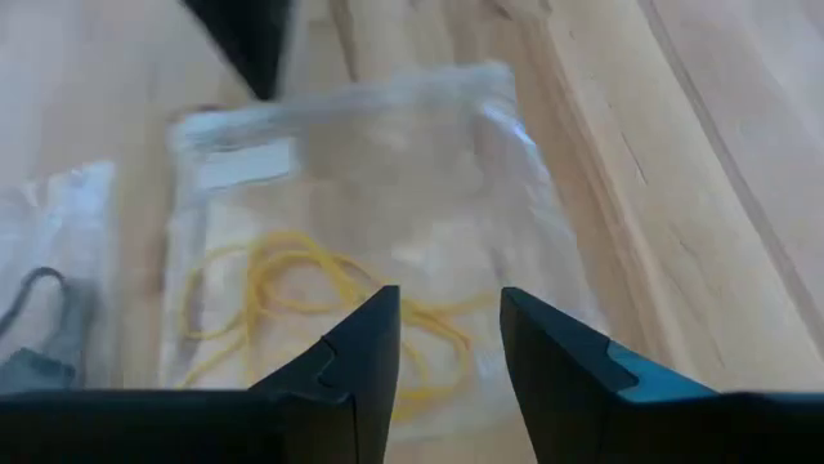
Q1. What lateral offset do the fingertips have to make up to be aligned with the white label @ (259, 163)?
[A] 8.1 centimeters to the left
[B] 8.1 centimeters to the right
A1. [A] 8.1 centimeters to the left

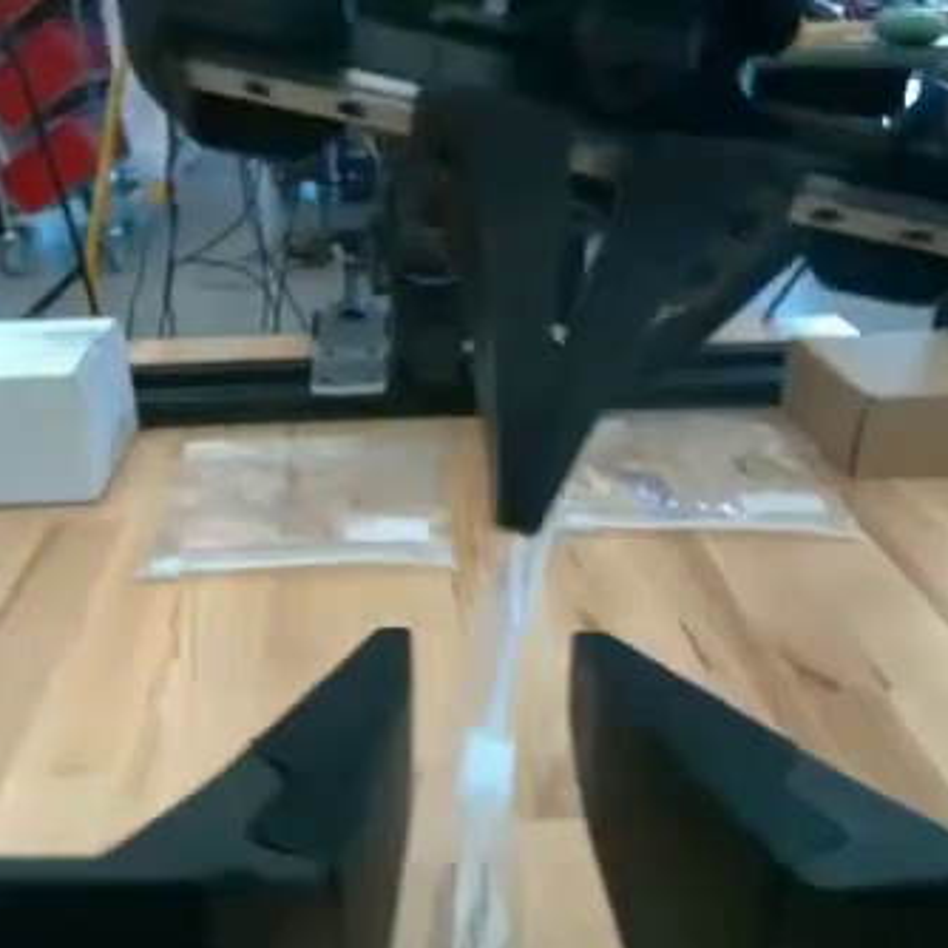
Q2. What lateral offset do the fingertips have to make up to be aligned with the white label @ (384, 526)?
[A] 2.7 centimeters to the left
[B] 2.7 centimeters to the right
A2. [A] 2.7 centimeters to the left

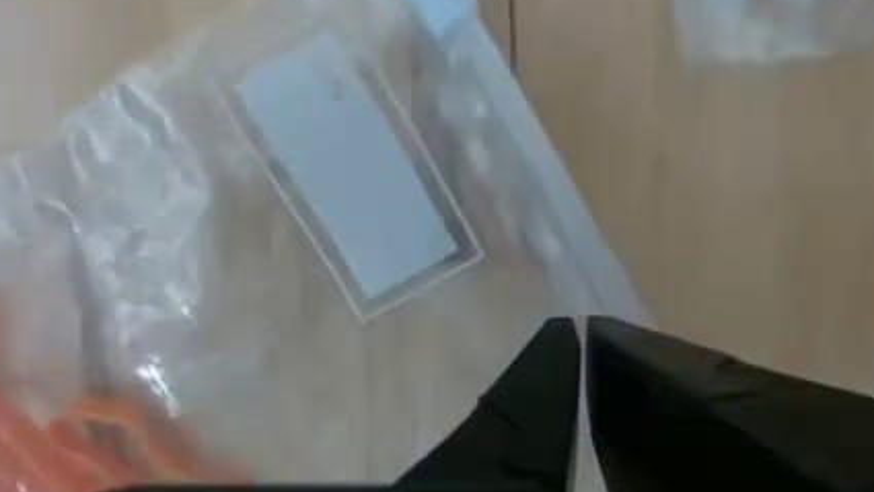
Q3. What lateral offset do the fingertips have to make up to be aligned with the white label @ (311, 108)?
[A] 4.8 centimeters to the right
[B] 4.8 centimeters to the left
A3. [B] 4.8 centimeters to the left

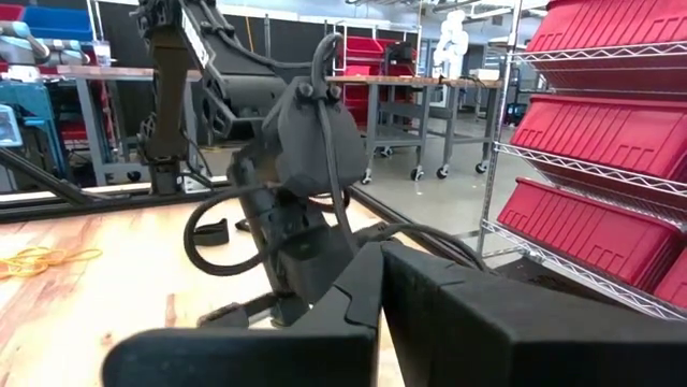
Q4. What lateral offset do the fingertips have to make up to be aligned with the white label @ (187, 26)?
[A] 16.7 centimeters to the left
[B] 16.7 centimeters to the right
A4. [A] 16.7 centimeters to the left

